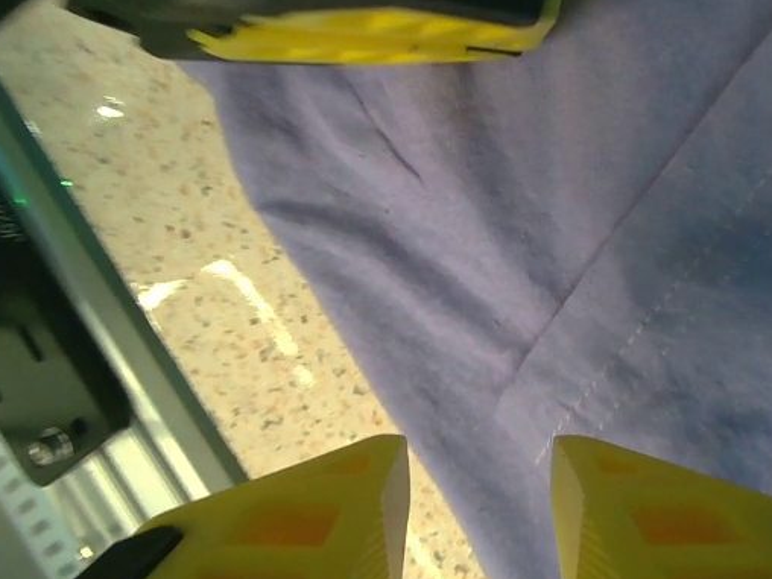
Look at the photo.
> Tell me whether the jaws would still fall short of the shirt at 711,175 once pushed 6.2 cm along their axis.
no
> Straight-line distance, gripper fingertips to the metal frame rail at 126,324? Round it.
roughly 7 in
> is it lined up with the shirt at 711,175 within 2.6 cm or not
no
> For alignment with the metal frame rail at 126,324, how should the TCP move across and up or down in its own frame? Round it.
left 5 in, down 2 in
